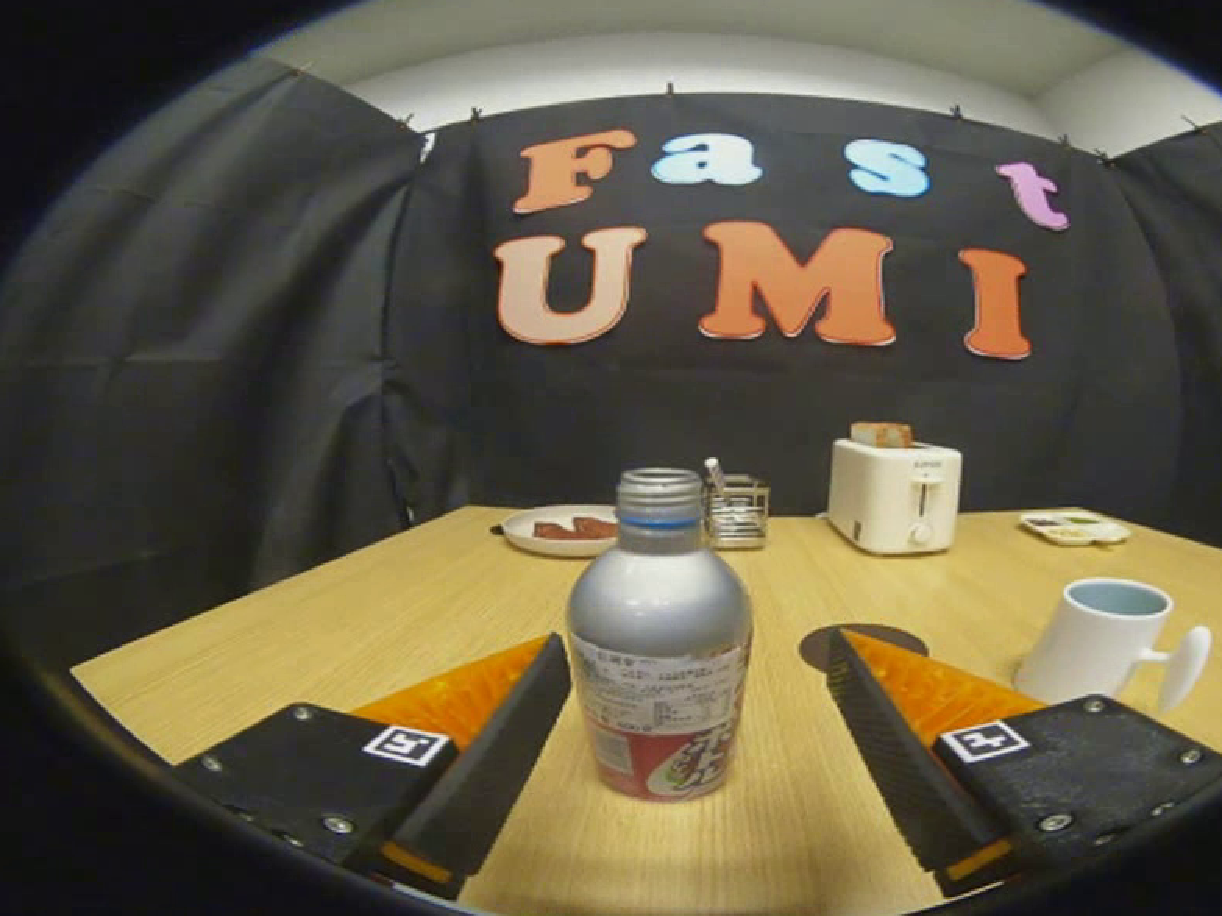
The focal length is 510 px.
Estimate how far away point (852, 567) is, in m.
0.593
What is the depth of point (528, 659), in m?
0.135
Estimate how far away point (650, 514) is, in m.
0.177
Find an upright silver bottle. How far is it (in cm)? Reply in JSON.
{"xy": [660, 634], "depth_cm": 16.9}
